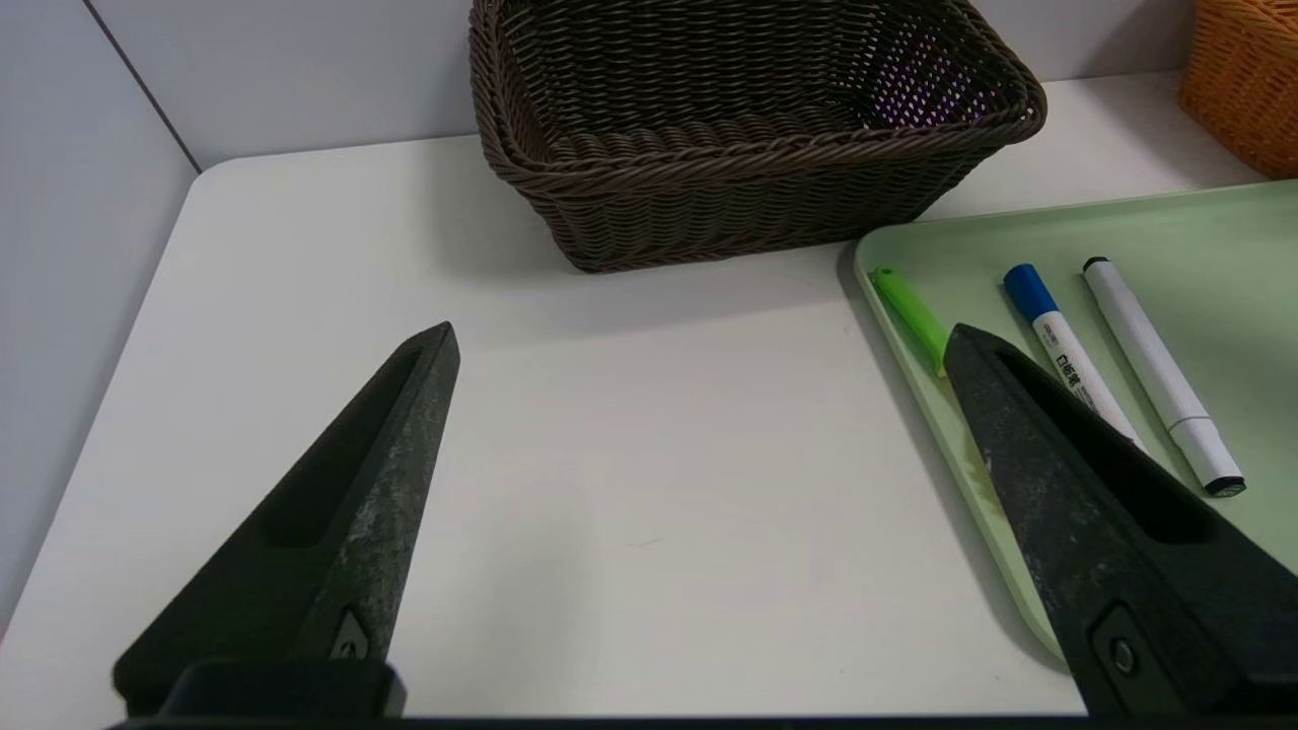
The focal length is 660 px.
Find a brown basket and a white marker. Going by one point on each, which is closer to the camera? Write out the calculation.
Brown basket: at (710, 128), depth ~ 47.7 cm
White marker: at (1178, 407), depth ~ 31.9 cm
Comparison: 31.9 < 47.7
Closer: white marker
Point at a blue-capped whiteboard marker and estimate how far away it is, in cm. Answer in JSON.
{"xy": [1034, 302], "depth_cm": 36.5}
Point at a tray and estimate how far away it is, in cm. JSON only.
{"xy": [1201, 246], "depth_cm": 40.2}
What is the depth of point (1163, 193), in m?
0.42
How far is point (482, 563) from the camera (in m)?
0.30
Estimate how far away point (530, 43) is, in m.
0.42
